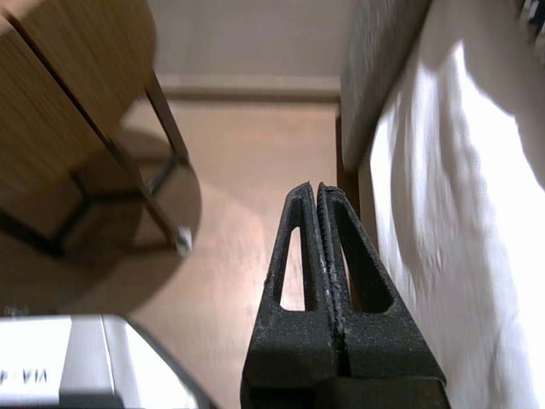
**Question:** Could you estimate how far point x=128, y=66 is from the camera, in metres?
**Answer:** 0.396 m

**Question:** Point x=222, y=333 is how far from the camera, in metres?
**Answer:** 0.660 m

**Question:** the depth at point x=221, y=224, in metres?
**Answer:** 0.767 m

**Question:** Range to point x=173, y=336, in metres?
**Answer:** 0.662 m

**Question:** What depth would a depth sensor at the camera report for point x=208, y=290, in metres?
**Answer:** 0.695 m

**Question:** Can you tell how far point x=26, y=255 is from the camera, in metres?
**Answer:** 0.739 m

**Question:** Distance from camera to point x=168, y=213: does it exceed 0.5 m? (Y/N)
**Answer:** Y

